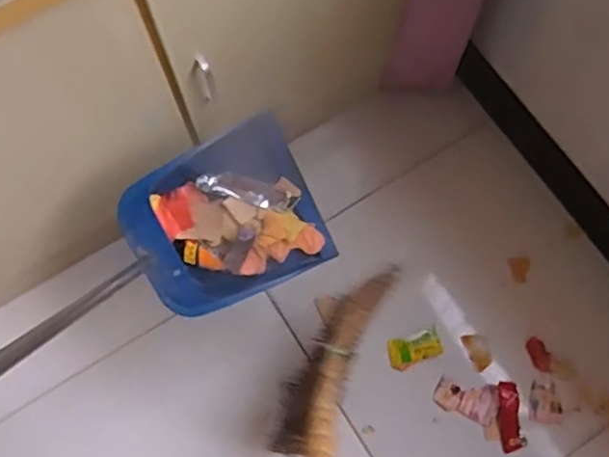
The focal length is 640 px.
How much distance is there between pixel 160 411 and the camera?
1.212 metres

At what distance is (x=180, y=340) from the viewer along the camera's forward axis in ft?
4.035

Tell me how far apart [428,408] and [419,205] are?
1.290 ft

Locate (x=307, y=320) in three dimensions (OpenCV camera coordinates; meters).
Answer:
(0.007, 0.176, 1.218)

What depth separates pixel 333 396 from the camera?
2.901 ft

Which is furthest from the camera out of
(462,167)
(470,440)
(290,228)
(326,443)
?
(462,167)

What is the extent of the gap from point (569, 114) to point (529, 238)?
0.253 metres

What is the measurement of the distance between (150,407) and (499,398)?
25.77 inches

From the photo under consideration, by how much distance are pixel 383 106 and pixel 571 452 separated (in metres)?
0.815

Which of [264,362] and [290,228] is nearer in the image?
[290,228]

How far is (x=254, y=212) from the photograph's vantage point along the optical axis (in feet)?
3.200

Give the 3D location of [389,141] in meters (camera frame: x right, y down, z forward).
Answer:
(0.202, -0.206, 1.507)

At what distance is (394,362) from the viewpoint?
3.929 ft

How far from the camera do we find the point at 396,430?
46.06 inches

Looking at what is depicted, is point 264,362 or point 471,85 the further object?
point 471,85

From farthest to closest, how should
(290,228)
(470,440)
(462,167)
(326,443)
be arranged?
(462,167)
(470,440)
(290,228)
(326,443)

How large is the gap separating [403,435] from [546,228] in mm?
498

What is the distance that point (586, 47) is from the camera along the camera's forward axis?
1183mm

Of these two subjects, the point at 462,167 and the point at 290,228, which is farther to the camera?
the point at 462,167

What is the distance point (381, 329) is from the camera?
1.225m

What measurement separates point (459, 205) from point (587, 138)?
273 millimetres

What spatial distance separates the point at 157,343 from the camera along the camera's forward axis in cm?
122.5

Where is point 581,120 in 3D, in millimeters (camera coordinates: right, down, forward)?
(533, -207, 1220)
